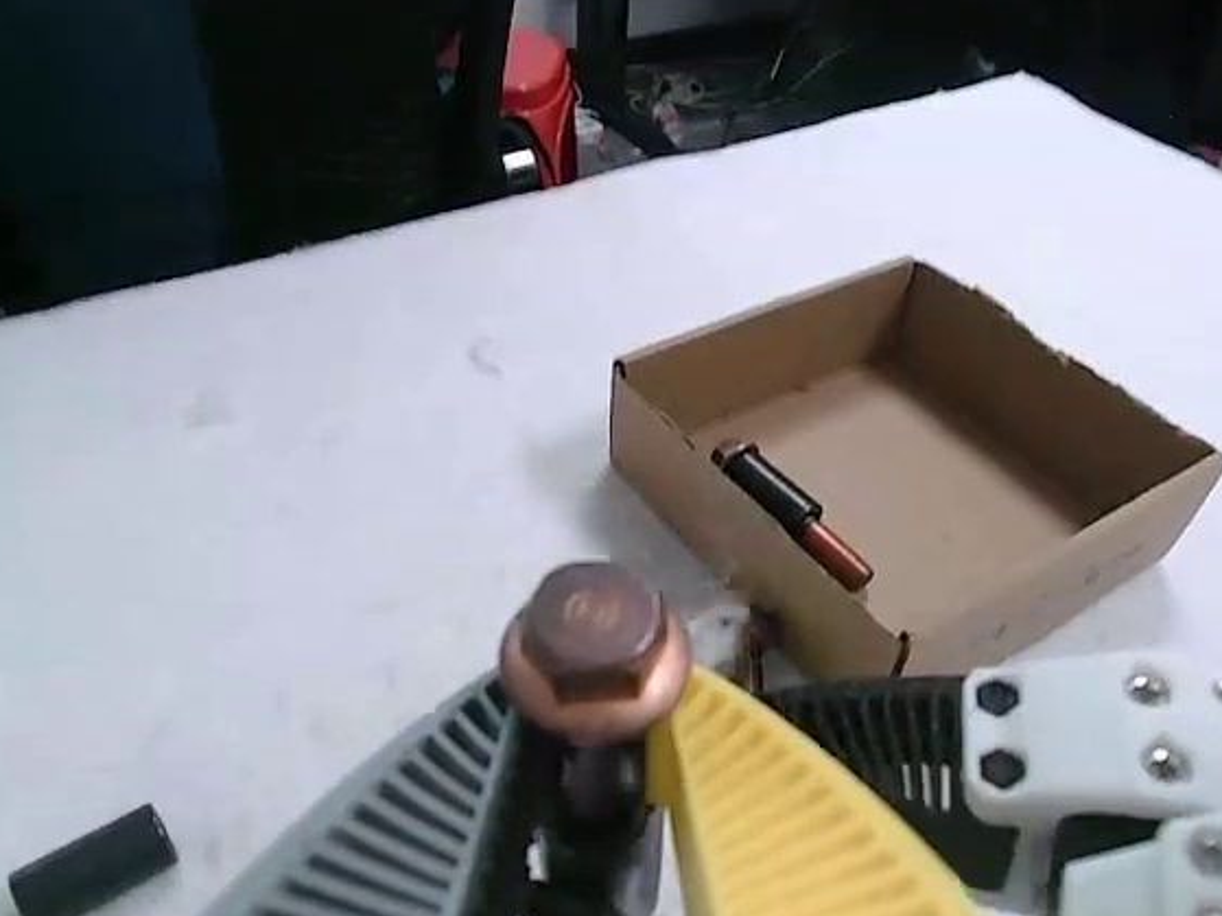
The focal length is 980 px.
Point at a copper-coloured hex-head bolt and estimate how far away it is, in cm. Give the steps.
Pixel: (593, 654)
Opposite edges: (527, 605), (668, 711)
Span in pixels = √((668 − 527)² + (711 − 605)²) = 176 px
True span ≈ 2.0 cm
Depth = focal length × true span / span in pixels = 980 × 2.0 / 176 = 11.1 cm
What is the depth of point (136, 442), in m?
0.427
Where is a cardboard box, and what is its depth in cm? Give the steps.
Pixel: (1002, 484)
Opposite edges: (770, 304), (1066, 619)
Span in pixels = √((1066 − 770)² + (619 − 304)²) = 432 px
True span ≈ 19.1 cm
Depth = focal length × true span / span in pixels = 980 × 19.1 / 432 = 43.3 cm
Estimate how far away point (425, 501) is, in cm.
40.5
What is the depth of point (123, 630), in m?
0.352
